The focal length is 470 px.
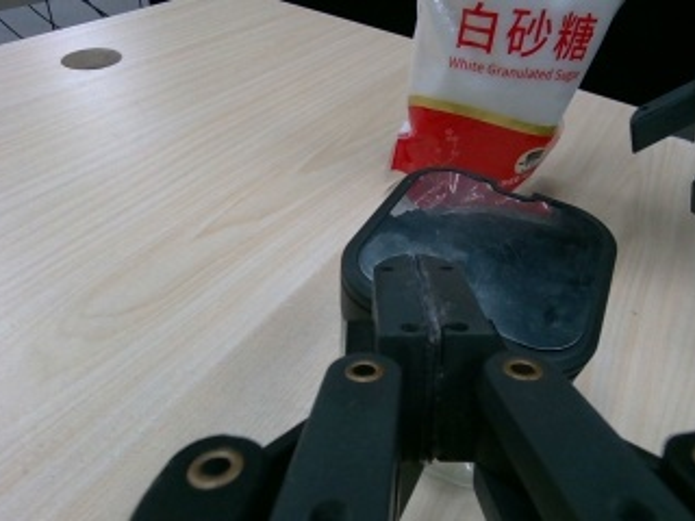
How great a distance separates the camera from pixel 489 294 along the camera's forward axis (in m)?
0.109

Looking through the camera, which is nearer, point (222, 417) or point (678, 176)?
point (222, 417)

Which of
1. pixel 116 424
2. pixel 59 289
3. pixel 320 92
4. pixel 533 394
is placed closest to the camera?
pixel 533 394

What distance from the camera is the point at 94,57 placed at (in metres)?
0.436

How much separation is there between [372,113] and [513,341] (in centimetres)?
32.1

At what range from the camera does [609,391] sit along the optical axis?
0.675 ft

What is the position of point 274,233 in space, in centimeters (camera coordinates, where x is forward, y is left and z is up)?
(27.4, 4.1, 1.6)

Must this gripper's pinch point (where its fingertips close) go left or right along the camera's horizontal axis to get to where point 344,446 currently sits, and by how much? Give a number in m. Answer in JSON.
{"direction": "left", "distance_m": 0.017}

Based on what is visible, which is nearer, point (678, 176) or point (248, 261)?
point (248, 261)

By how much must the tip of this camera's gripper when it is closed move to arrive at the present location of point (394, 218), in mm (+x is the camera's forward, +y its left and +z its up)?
(31, 2, 20)

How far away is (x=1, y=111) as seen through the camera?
1.180 feet

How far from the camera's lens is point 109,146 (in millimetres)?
332

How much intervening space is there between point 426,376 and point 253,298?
6.78 inches

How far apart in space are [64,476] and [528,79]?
27.0 cm

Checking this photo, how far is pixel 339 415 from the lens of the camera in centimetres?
6.2

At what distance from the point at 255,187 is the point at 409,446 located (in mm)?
250

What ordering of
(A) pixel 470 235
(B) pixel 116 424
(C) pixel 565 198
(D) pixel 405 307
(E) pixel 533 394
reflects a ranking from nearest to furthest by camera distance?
(E) pixel 533 394, (D) pixel 405 307, (A) pixel 470 235, (B) pixel 116 424, (C) pixel 565 198

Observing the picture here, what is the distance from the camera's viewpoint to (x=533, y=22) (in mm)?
223

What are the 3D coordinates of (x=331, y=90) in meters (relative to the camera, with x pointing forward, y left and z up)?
(0.412, 0.013, 0.148)

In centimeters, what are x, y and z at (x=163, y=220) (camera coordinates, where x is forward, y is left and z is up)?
(27.9, 10.5, 2.3)

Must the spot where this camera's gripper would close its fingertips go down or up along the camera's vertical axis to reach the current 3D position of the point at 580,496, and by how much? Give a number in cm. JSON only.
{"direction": "down", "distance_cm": 1.7}

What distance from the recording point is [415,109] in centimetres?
26.9

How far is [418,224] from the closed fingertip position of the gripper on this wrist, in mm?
33

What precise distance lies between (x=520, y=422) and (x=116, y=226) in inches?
10.46

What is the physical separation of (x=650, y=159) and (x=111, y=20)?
0.531 metres

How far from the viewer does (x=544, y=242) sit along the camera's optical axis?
0.457 ft

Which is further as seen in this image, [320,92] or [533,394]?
[320,92]
